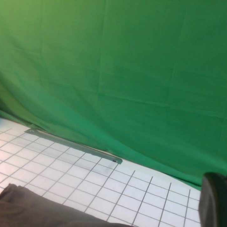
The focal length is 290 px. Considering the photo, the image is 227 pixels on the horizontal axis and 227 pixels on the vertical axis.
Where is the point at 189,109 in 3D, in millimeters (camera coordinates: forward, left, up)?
(704, -189, 10)

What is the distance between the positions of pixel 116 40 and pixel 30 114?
1.214 feet

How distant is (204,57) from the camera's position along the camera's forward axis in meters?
0.658

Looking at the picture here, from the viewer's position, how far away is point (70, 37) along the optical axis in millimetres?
785

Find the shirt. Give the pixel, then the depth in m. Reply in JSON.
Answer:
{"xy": [17, 208], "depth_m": 0.502}

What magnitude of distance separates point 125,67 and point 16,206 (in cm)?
42.2

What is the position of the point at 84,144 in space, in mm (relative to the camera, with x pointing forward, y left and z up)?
(845, 85, -93)

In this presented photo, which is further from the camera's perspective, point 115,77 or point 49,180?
point 115,77

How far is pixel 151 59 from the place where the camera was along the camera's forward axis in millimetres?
710

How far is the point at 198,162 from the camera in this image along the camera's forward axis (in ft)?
2.391

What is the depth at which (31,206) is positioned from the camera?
53.2cm

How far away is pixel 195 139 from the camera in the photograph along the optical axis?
71.8 cm

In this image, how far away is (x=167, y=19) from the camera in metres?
0.670

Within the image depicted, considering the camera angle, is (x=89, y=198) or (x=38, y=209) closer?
(x=38, y=209)

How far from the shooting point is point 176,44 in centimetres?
67.7

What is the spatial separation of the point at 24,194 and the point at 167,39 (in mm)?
465

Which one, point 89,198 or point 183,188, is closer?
point 89,198

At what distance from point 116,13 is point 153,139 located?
33.8cm
